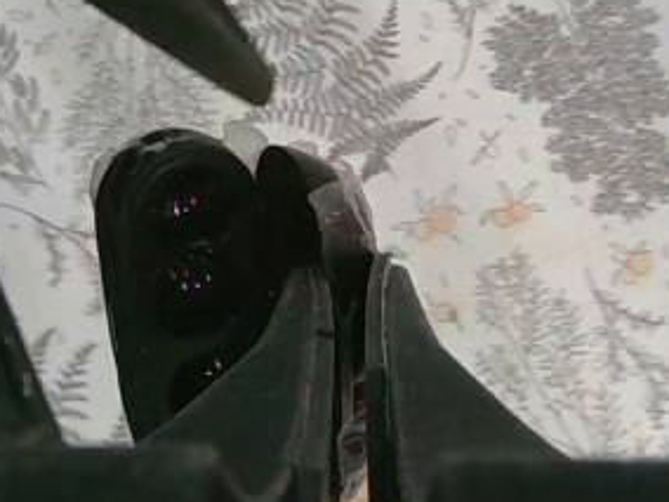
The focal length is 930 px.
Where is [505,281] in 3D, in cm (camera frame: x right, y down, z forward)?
(7.9, 1.4, 42.8)

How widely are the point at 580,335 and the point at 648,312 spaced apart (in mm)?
34

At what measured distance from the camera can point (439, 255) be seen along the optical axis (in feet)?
1.415

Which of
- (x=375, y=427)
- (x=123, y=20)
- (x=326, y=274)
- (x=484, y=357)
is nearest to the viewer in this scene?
(x=375, y=427)

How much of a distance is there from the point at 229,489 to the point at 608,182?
0.415 meters

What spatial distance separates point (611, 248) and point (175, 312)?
0.319 m

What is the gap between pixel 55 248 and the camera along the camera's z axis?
438 mm

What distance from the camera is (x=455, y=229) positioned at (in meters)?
0.433

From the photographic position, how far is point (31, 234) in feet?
1.442

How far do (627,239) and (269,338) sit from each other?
35.0 centimetres

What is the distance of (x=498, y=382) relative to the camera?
422 millimetres

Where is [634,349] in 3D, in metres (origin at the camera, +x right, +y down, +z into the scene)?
(0.137, 0.045, 0.422)

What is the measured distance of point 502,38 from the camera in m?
0.446

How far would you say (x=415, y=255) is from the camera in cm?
43.2

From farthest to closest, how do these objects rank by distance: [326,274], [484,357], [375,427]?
[484,357] → [326,274] → [375,427]

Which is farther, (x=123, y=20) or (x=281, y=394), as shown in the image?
(x=123, y=20)

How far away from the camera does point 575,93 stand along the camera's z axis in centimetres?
44.0

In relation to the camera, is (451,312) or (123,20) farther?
(451,312)

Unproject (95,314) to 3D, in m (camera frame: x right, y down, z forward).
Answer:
(-0.110, 0.029, 0.433)

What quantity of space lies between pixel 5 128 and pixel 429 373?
0.394 meters

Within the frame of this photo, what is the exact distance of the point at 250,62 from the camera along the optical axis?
8.41 inches

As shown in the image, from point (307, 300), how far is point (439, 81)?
13.18 inches
